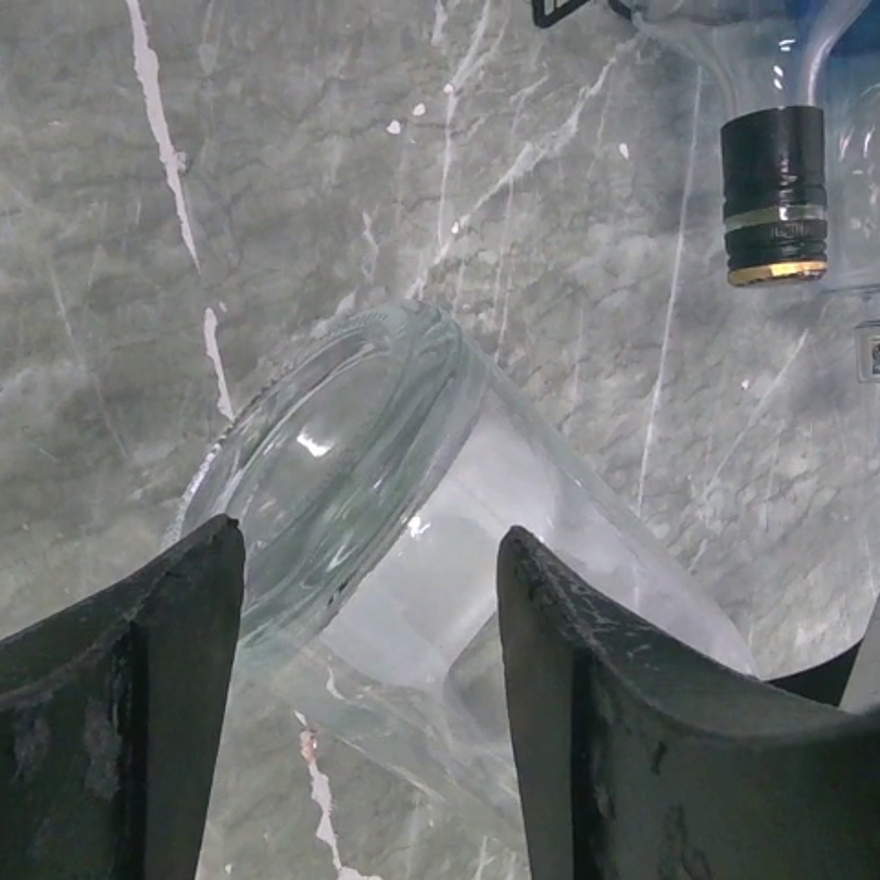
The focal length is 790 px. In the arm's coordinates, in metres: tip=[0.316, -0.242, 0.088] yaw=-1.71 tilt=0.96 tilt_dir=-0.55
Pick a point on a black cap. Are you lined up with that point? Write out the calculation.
Black cap: at (774, 138)
Going straight down, the gripper lands at: (242, 499)
Offset right in the picture ≈ 0.142 m
Offset up in the picture ≈ 0.107 m
Picture right, in the arm's axes = (cos(yaw), sin(yaw)) = (cos(-1.71), sin(-1.71)) = (-0.139, -0.990)
Picture up, in the arm's axes = (-sin(yaw), cos(yaw)) = (0.990, -0.139)
Move = offset right × picture right + offset up × picture up = 0.142 × (-0.139, -0.990) + 0.107 × (0.990, -0.139) = (0.086, -0.155) m
New position = tip + move = (0.316, -0.242) + (0.086, -0.155) = (0.402, -0.397) m
Length of the move = √(0.086² + (-0.155)²) = 0.177 m
Lined up (within 0.02 m)? 0.177 ≥ 0.02, so no
